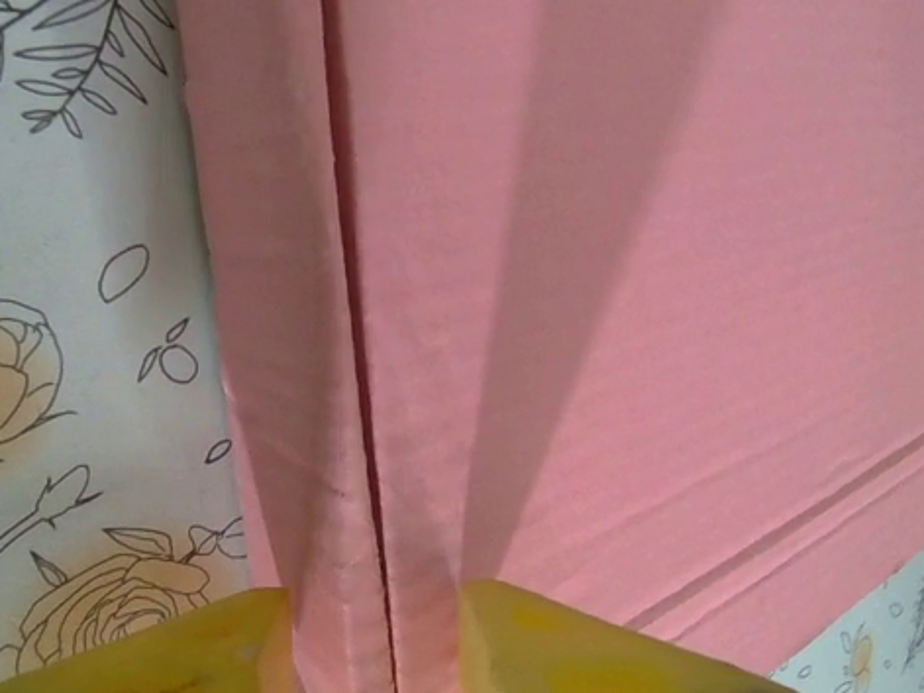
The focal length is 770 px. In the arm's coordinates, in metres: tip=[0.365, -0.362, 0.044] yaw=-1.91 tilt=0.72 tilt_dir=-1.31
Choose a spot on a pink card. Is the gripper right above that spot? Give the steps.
Pink card: pixel (611, 266)
Going straight down, the gripper lands at: (367, 617)
Offset right in the image ~ 0.050 m
Offset up in the image ~ 0.043 m
Image right, in the arm's axes = (cos(yaw), sin(yaw)) = (cos(-1.91), sin(-1.91)) = (-0.333, -0.943)
Image up, in the arm's axes = (-sin(yaw), cos(yaw)) = (0.943, -0.333)
Move = offset right * image right + offset up * image up = 0.050 * (-0.333, -0.943) + 0.043 * (0.943, -0.333) = (0.024, -0.061) m
Target = tip + move = (0.365, -0.362) + (0.024, -0.061) = (0.389, -0.423) m
Length of the move = sqrt(0.024**2 + (-0.061)**2) = 0.066 m
Lined up (within 0.02 m)? 0.066 >= 0.02, so no
